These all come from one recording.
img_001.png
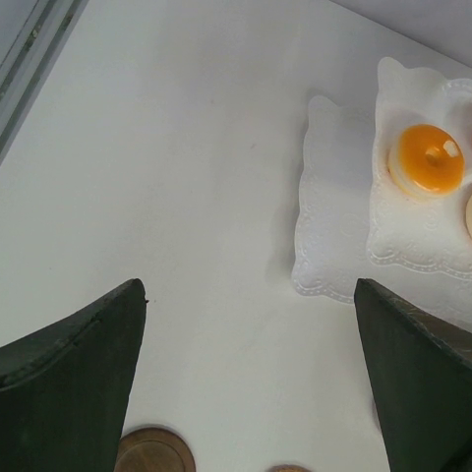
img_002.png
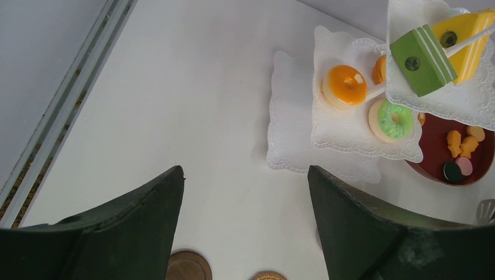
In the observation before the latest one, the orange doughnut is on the right.
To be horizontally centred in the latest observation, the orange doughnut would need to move left.
